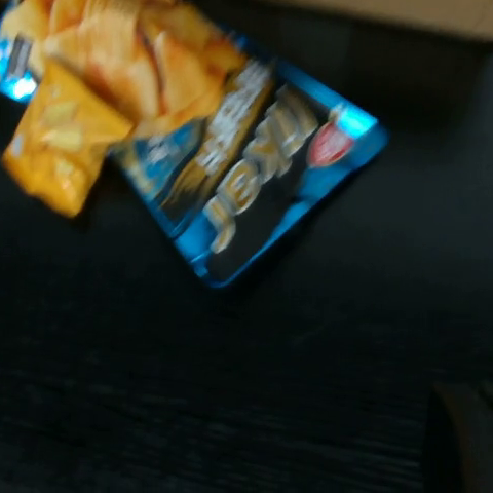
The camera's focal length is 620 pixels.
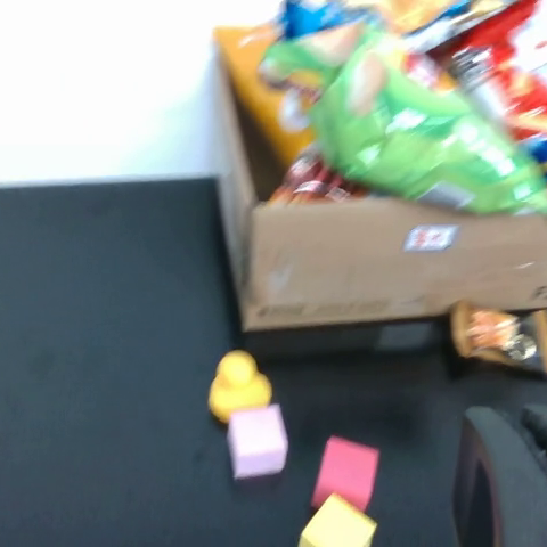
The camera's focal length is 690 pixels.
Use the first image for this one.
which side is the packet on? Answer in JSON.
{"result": "left"}
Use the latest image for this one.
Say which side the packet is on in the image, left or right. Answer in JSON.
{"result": "right"}
